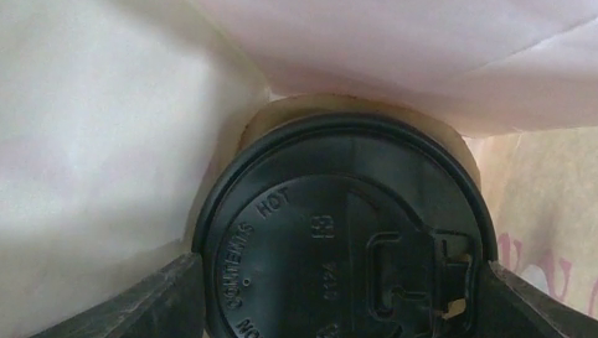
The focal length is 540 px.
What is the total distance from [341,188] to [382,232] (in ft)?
0.05

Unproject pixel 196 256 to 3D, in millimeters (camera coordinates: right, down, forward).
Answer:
(-27, 23, 144)

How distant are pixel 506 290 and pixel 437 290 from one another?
0.085ft

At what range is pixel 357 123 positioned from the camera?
145mm

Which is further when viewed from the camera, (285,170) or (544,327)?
(285,170)

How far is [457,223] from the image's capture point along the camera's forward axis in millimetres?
140

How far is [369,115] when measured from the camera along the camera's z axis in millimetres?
145

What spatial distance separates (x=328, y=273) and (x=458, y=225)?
37 millimetres

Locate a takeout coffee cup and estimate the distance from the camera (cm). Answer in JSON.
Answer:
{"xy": [309, 232], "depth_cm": 14.4}

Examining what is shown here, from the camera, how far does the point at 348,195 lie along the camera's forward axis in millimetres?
143

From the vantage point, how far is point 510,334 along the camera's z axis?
108mm

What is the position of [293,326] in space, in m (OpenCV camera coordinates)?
(-0.001, 0.042, 0.141)

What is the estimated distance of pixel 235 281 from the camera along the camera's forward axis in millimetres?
144

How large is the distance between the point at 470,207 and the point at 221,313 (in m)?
0.07

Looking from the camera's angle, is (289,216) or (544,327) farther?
(289,216)

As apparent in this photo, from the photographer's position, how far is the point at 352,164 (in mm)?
144

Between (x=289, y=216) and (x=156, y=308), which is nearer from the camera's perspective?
(x=156, y=308)

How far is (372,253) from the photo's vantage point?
0.14m
